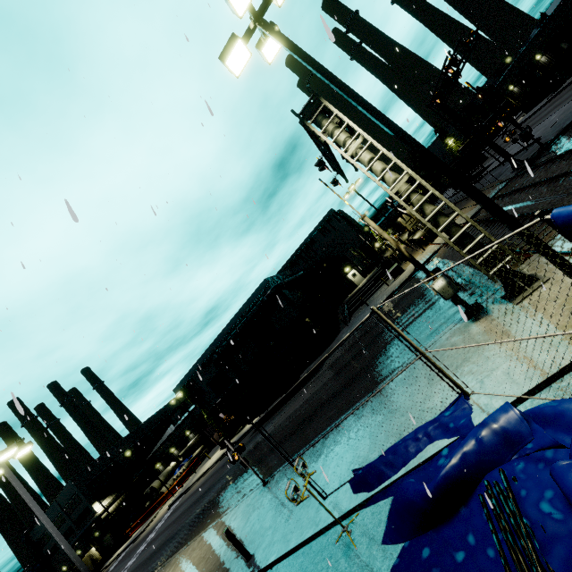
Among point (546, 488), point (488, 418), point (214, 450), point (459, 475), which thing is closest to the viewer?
point (546, 488)

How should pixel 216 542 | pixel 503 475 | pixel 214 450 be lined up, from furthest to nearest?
1. pixel 214 450
2. pixel 216 542
3. pixel 503 475

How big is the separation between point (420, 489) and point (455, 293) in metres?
6.39

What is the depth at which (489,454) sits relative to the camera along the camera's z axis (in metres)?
5.04

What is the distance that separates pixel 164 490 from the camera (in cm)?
4872

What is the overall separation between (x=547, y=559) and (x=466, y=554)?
1.24 m

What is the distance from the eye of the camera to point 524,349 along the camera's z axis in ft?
21.7

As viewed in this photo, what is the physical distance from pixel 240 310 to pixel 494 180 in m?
30.1

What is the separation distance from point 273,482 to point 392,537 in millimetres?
9133

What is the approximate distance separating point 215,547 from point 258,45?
18.9m

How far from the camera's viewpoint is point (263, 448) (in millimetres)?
21422

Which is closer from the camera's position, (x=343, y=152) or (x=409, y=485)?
(x=409, y=485)

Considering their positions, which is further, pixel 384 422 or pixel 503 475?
pixel 384 422

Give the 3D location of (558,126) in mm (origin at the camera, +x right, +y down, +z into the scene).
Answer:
(21499, -12603, 22594)

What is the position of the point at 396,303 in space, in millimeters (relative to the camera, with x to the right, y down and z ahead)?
(8641, 1364, 22391)

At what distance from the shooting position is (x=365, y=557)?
19.5 feet

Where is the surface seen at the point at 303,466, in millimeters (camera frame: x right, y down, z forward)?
(456, 4708, 7477)

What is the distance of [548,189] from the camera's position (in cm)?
1407

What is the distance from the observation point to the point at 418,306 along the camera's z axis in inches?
669

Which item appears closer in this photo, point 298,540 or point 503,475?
point 503,475

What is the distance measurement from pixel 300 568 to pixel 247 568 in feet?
10.1

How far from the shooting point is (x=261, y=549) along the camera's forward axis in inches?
369

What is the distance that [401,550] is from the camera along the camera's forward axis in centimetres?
532
